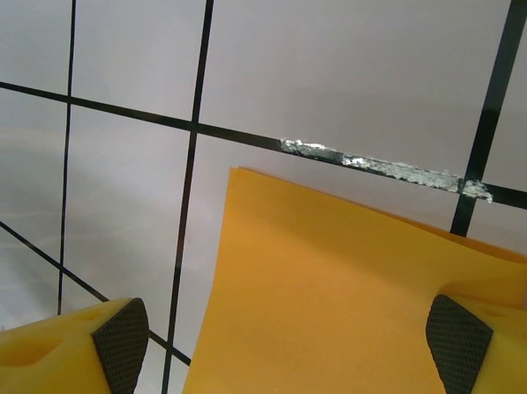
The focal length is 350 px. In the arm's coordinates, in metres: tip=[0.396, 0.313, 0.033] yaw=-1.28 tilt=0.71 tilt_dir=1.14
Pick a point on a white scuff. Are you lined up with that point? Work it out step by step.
White scuff: pixel (446, 182)
Going straight down, the gripper lands at: (326, 292)
Error right in the picture: about 0.035 m
Error up in the picture: about 0.034 m
Picture right, in the arm's axes = (cos(yaw), sin(yaw)) = (cos(-1.28), sin(-1.28)) = (0.287, -0.958)
Picture up, in the arm's axes = (-sin(yaw), cos(yaw)) = (0.958, 0.287)
Move = error right * picture right + error up * picture up = 0.035 * (0.287, -0.958) + 0.034 * (0.958, 0.287) = (0.043, -0.024) m
Target = tip + move = (0.396, 0.313) + (0.043, -0.024) = (0.439, 0.289) m
Distance to move = sqrt(0.043^2 + (-0.024)^2) = 0.049 m
Lined up (within 0.02 m)? 0.049 >= 0.02, so no
